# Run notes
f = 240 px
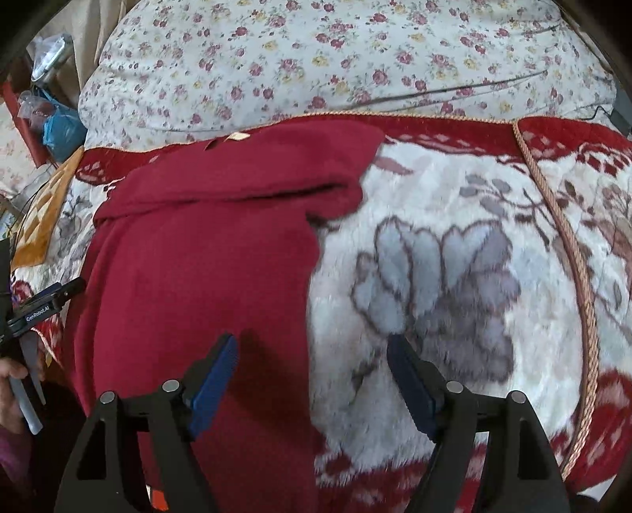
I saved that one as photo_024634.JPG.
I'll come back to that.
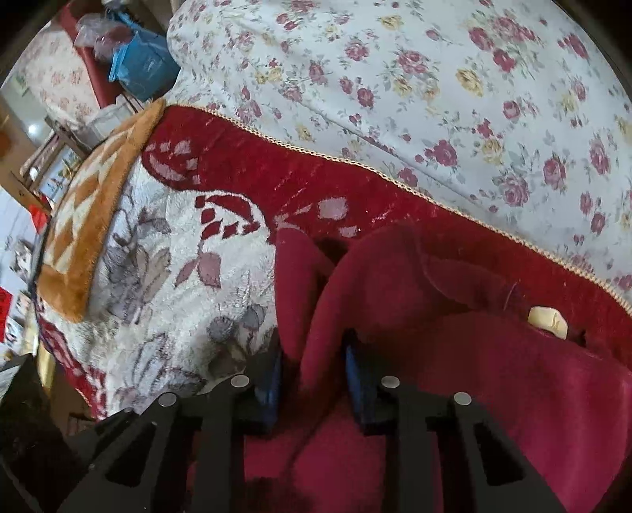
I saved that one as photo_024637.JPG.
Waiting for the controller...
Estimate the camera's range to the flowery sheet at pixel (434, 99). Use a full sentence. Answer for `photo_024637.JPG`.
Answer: Relative to the camera, the flowery sheet at pixel (434, 99) sits at a depth of 15.5 centimetres.
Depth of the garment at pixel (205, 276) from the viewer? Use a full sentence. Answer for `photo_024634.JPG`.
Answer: The depth at the garment at pixel (205, 276) is 15.7 centimetres.
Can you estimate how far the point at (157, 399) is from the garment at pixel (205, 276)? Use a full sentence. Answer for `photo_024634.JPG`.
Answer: Measured in 3D, the distance from the garment at pixel (205, 276) to the point at (157, 399) is 10.6 centimetres.
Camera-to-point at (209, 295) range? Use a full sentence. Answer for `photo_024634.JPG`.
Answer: The distance between the lens and the point at (209, 295) is 15.0 centimetres.
